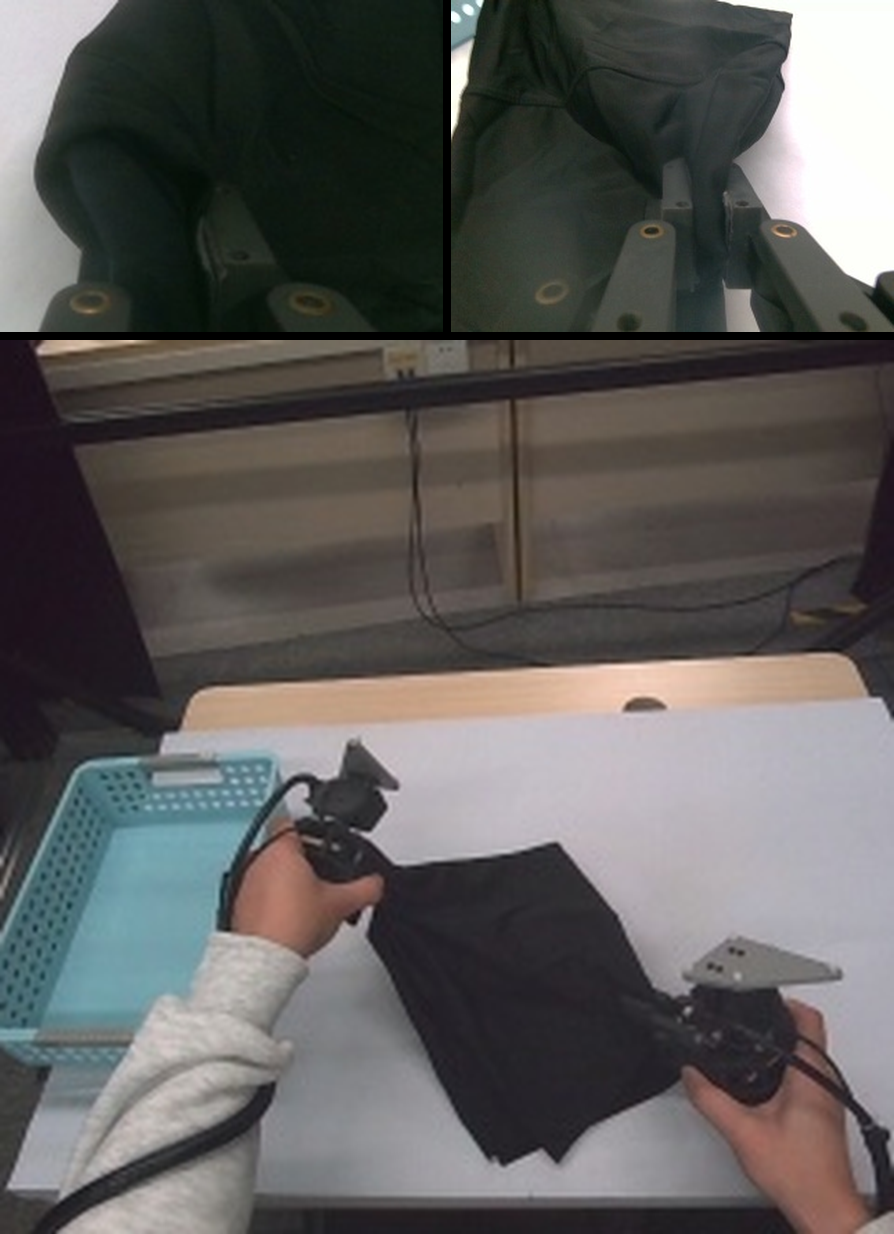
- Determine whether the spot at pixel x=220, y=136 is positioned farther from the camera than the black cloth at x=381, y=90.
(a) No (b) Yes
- (a) No
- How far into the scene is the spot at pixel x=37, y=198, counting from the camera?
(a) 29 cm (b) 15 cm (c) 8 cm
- (b) 15 cm
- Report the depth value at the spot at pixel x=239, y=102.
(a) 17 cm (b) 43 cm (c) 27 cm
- (a) 17 cm
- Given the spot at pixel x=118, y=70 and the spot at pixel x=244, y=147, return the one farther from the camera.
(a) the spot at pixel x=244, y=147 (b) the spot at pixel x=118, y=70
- (a) the spot at pixel x=244, y=147
